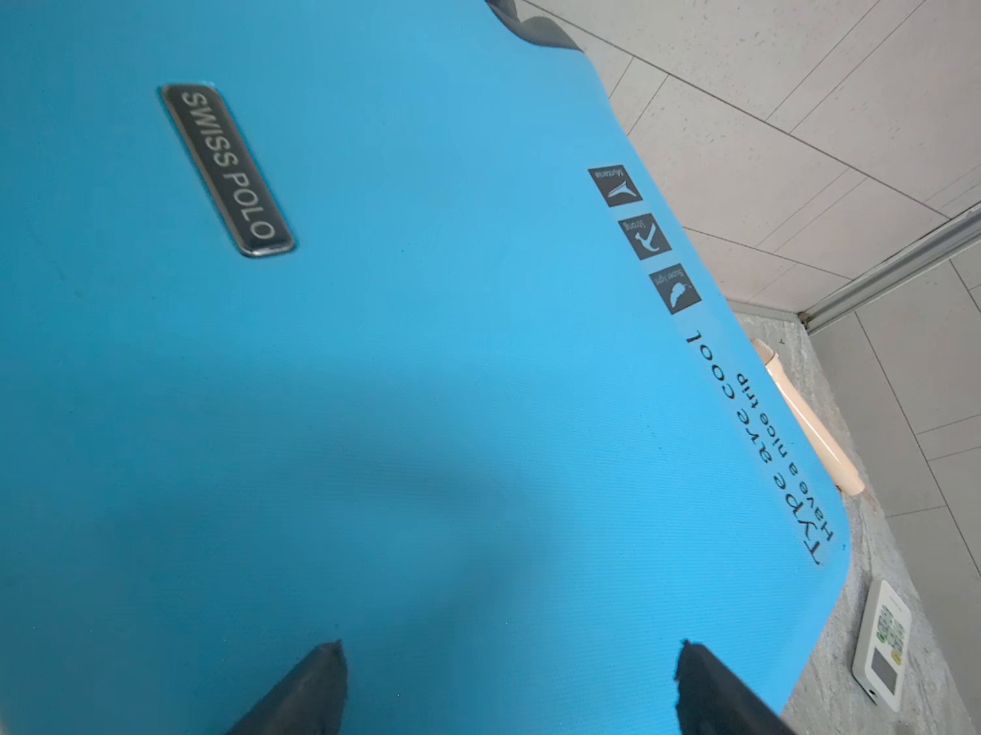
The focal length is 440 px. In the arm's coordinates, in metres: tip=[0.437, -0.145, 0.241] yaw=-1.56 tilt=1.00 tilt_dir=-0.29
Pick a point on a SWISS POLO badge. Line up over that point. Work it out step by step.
SWISS POLO badge: at (227, 170)
Going straight down, the gripper lands at: (462, 662)
Error right in the picture: about -0.085 m
Error up in the picture: about 0.124 m
Picture right, in the arm's axes = (cos(yaw), sin(yaw)) = (cos(-1.56), sin(-1.56)) = (0.011, -1.000)
Picture up, in the arm's axes = (-sin(yaw), cos(yaw)) = (1.000, 0.011)
Move = error right * picture right + error up * picture up = -0.085 * (0.011, -1.000) + 0.124 * (1.000, 0.011) = (0.123, 0.086) m
Target = tip + move = (0.437, -0.145) + (0.123, 0.086) = (0.560, -0.059) m
Distance to move = sqrt(0.123^2 + 0.086^2) = 0.150 m
Already lined up (within 0.02 m)? 0.150 >= 0.02, so no
